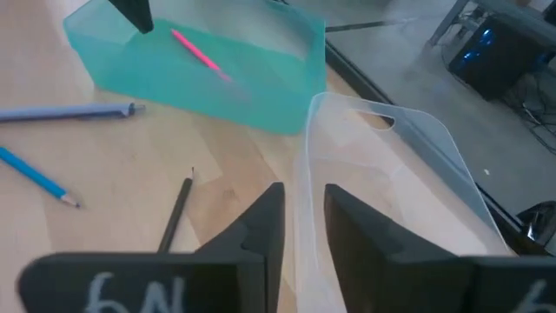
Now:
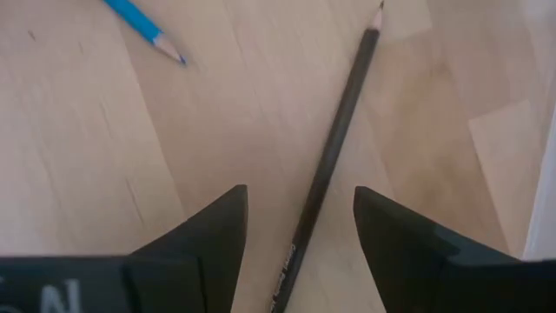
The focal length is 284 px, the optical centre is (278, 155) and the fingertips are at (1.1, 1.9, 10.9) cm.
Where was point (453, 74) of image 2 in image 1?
[237, 195]
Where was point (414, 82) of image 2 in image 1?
[215, 201]
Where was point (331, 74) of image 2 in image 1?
[168, 202]
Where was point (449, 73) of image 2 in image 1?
[235, 196]
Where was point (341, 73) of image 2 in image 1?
[173, 201]
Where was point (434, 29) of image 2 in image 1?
[224, 176]
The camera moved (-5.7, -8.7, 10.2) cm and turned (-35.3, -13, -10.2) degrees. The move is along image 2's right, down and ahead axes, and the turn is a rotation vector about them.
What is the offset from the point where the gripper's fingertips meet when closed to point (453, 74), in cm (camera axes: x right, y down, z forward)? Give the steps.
In image 1: (237, 195)
Lens distortion: small
Corrected for the turn = (237, 195) rotated by (35.3, 13, 10.2) degrees = (313, 6)
Parallax in x = 313 - 453 = -140 px
Pixels from centre = 313 - 278 = 35 px
Depth = (focal length × move right - pixels from centre × move ahead) / parallax = (284 × (-5.7) - 35 × 10.2) / (-140) = (-1618.8 - 357) / (-140) = -1975.8 / (-140) = 14.1 cm
Right of the camera = (x - centre x) × depth / focal length = (453 - 278) × 14.1 / 284 = 8.7 cm
Down from the camera = (y - centre y) × depth / focal length = (74 - 155) × 14.1 / 284 = -4.0 cm
From the fingertips = (right, down, depth) - fingertips = (8.7, -4.0, 14.1) - (1.1, 1.9, 10.9) = (7.6, -5.9, 3.2) cm
If I closed now, would that point be between the fingertips? no
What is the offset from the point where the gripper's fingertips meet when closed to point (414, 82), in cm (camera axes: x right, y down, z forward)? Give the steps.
In image 1: (215, 201)
Lens distortion: small
Corrected for the turn = (215, 201) rotated by (35.3, 13, 10.2) degrees = (288, 10)
Parallax in x = 288 - 414 = -126 px
Pixels from centre = 288 - 278 = 10 px
Depth = (focal length × move right - pixels from centre × move ahead) / parallax = (284 × (-5.7) - 10 × 10.2) / (-126) = (-1618.8 - 102) / (-126) = -1720.8 / (-126) = 13.7 cm
Right of the camera ≈ 6.7 cm
Down from the camera ≈ -3.6 cm
From the fingertips = (right, down, depth) - fingertips = (6.7, -3.6, 13.7) - (1.1, 1.9, 10.9) = (5.6, -5.5, 2.8) cm
If I closed now, would that point be between the fingertips? no
